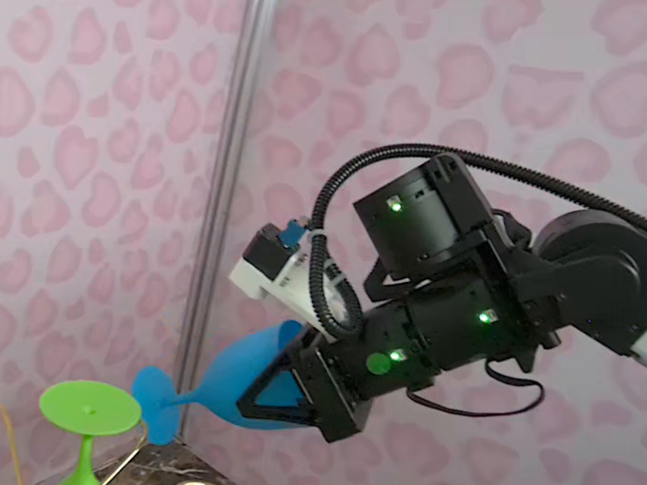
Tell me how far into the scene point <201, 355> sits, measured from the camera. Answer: 1060 mm
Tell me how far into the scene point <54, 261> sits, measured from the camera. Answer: 743 mm
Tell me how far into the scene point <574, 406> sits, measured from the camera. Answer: 842 mm
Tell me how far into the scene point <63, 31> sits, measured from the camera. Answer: 672 mm
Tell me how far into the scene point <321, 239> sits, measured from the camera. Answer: 467 mm
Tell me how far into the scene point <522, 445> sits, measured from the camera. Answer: 869 mm
